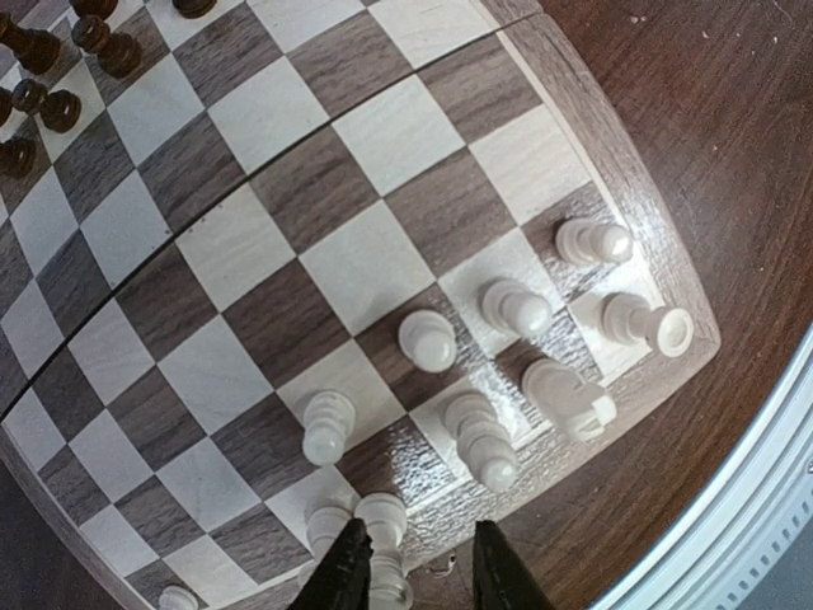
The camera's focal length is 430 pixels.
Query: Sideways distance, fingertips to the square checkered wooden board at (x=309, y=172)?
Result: 1.4 in to the left.
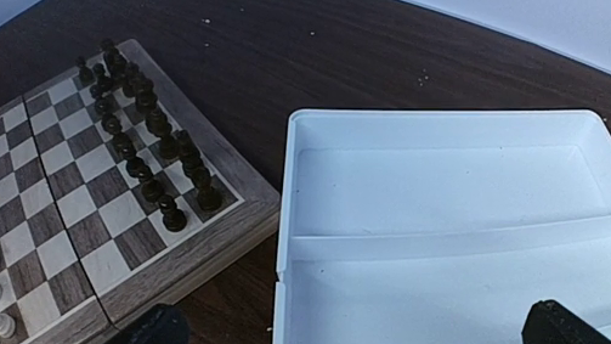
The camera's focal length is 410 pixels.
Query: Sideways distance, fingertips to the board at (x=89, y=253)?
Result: 7.0 in to the left.
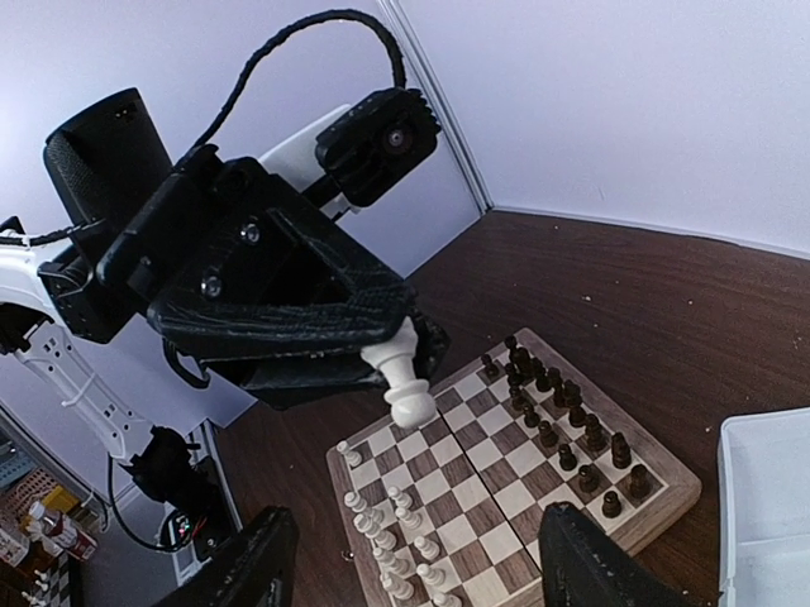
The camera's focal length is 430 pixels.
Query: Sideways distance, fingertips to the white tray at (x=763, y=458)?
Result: 11.6 in to the right.
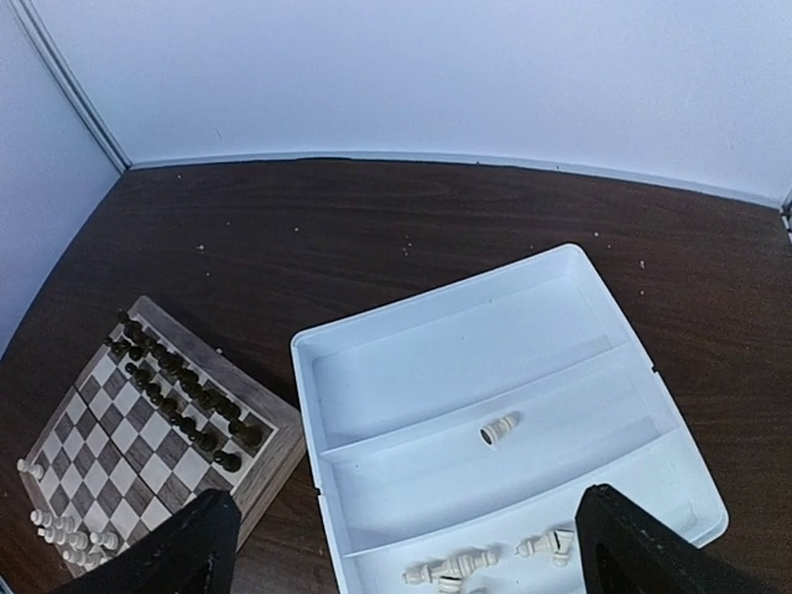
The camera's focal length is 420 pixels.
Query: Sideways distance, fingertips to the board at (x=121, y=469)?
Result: 10.6 in to the left.
